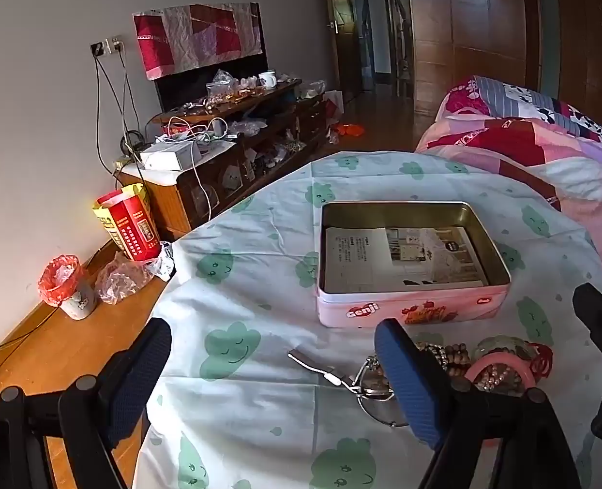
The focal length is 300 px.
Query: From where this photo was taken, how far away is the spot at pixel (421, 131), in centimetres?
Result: The spot at pixel (421, 131) appears at a camera distance of 249.0 cm.
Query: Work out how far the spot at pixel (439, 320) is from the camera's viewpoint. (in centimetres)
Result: The depth of the spot at pixel (439, 320) is 26.7 cm.
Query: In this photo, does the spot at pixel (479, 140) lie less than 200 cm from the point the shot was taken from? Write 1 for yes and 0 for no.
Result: 1
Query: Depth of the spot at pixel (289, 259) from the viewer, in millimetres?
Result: The camera is separated from the spot at pixel (289, 259) by 353 mm.
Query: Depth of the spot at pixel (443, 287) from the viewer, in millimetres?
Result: From the viewpoint of this photo, the spot at pixel (443, 287) is 302 mm away.
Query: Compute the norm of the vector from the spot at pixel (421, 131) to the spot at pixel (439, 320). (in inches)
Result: The distance from the spot at pixel (421, 131) to the spot at pixel (439, 320) is 105.7 in.
